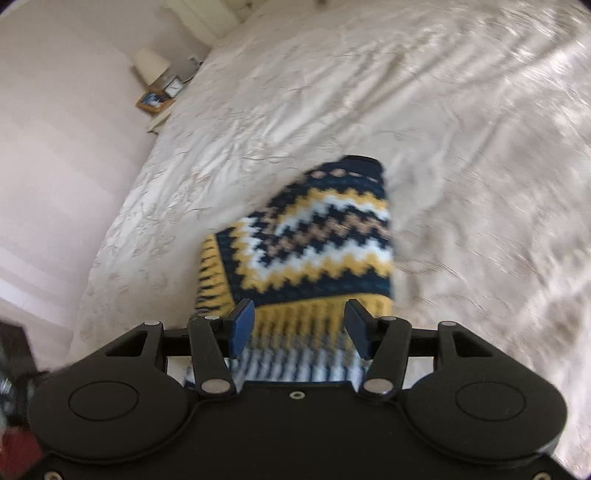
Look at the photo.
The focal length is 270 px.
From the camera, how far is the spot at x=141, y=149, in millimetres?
1353 mm
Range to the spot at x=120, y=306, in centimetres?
44.2 cm
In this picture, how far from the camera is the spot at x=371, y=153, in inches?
11.6 in
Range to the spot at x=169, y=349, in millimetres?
87 mm
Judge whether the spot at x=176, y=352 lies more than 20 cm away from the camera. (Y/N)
N
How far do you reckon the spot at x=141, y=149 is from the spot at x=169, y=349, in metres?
1.659 m
